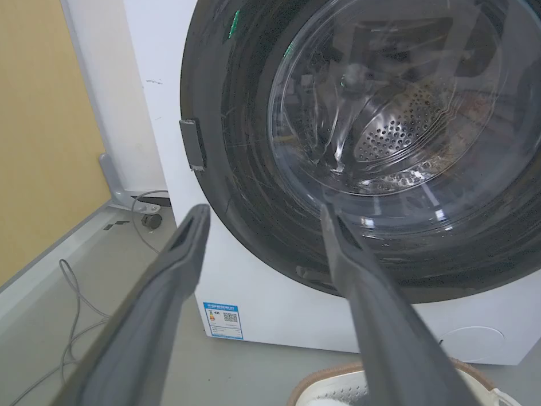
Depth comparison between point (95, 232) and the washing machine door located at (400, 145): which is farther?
My answer is point (95, 232).
